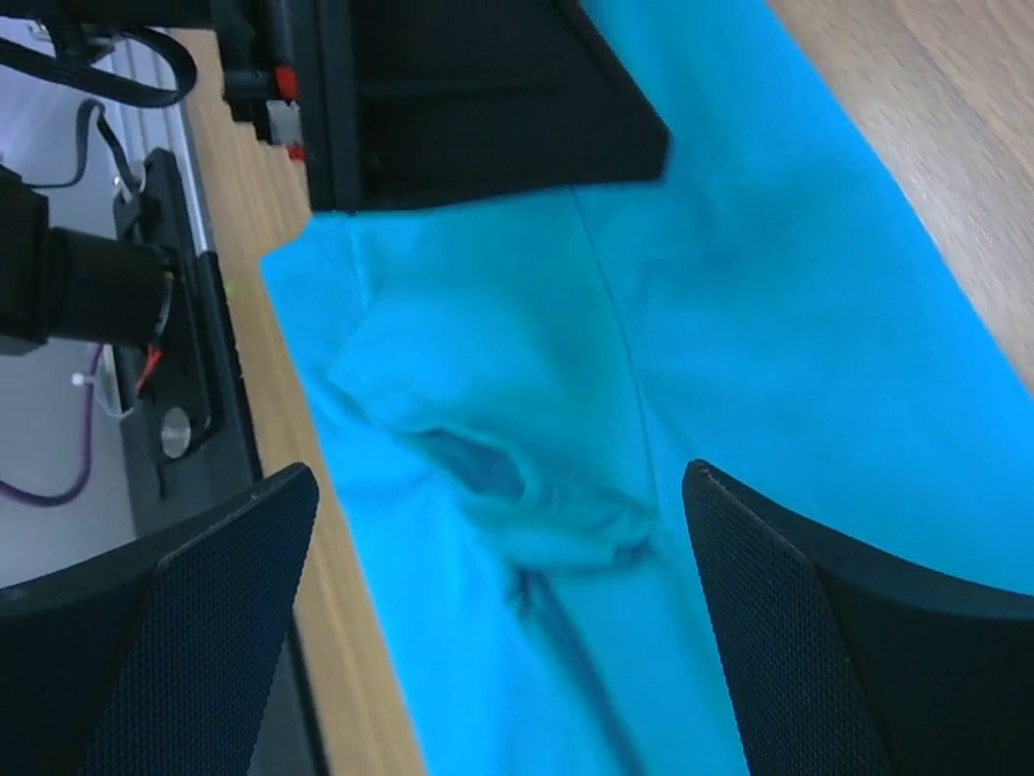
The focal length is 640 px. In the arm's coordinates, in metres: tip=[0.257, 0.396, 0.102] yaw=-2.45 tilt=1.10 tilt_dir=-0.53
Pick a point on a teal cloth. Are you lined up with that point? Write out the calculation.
Teal cloth: pixel (519, 364)
Going straight down, the gripper lands at: (631, 472)
Error right in the picture ≈ -0.042 m
Error up in the picture ≈ 0.040 m
Picture right, in the arm's axes = (cos(yaw), sin(yaw)) = (cos(-2.45), sin(-2.45)) = (-0.770, -0.638)
Picture up, in the arm's axes = (-sin(yaw), cos(yaw)) = (0.638, -0.770)
Move = error right * picture right + error up * picture up = -0.042 * (-0.770, -0.638) + 0.040 * (0.638, -0.770) = (0.058, -0.004) m
New position = tip + move = (0.257, 0.396) + (0.058, -0.004) = (0.315, 0.392) m
Length of the move = sqrt(0.058^2 + (-0.004)^2) = 0.058 m
Lined up (within 0.02 m)? 0.058 >= 0.02, so no
